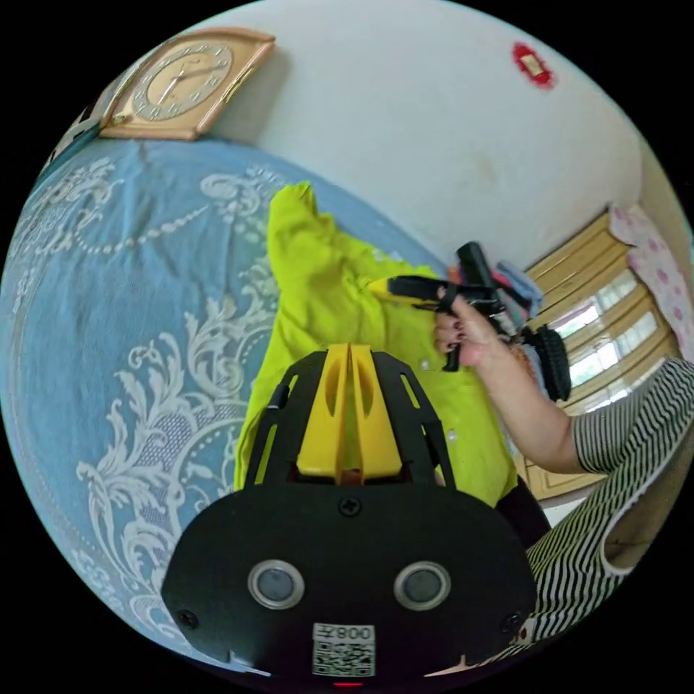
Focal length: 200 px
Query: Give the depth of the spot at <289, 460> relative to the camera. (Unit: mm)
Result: 63
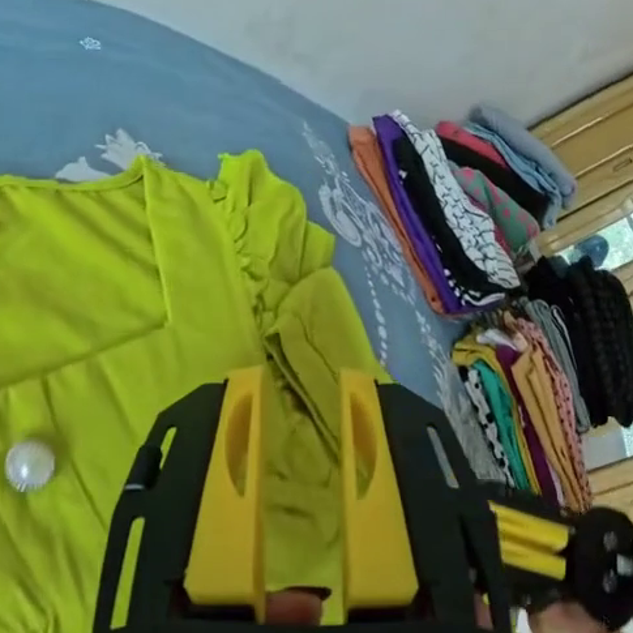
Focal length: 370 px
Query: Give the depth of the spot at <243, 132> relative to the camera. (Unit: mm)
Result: 478
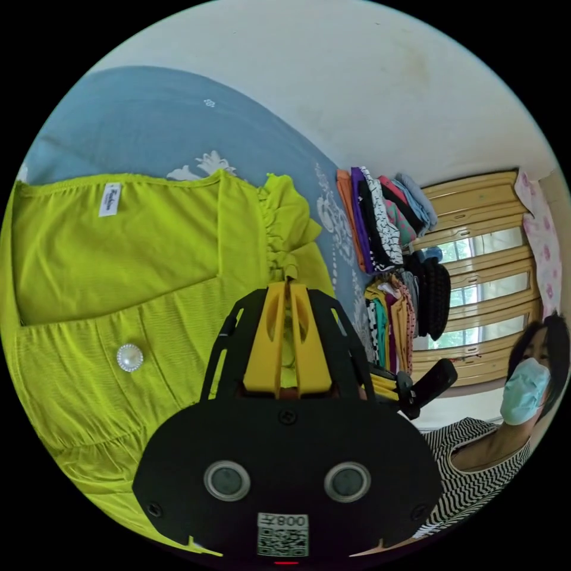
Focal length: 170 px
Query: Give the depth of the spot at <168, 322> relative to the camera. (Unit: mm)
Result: 140
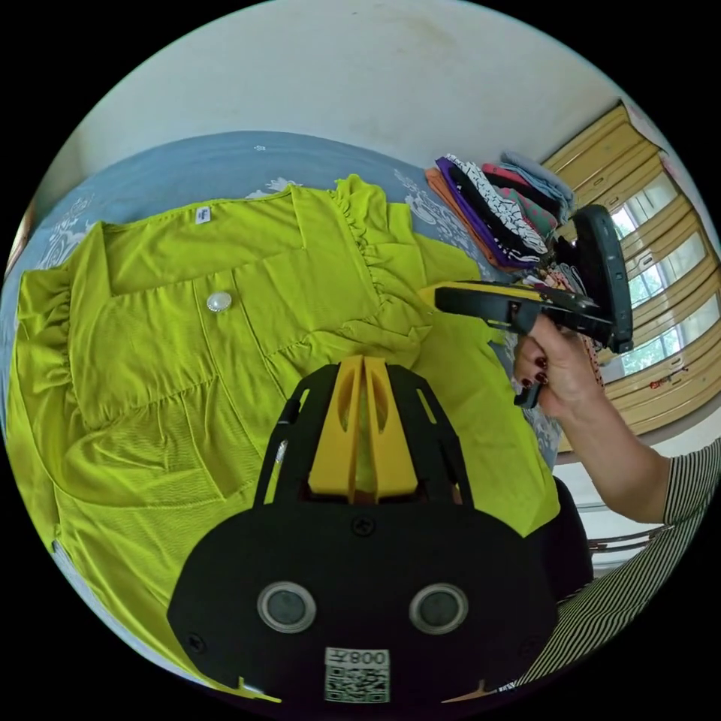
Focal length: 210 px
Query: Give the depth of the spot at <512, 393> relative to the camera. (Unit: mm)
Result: 341
